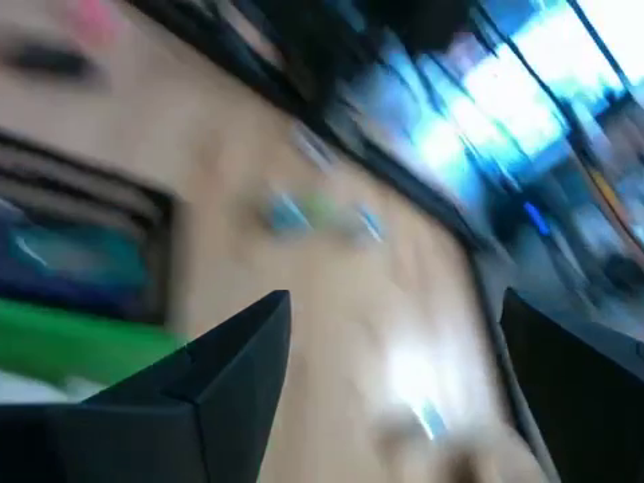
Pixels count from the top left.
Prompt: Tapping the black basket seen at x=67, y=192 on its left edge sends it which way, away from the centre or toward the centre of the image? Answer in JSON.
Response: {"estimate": "toward the centre"}

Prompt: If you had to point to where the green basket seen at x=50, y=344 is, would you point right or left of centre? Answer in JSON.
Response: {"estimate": "left"}

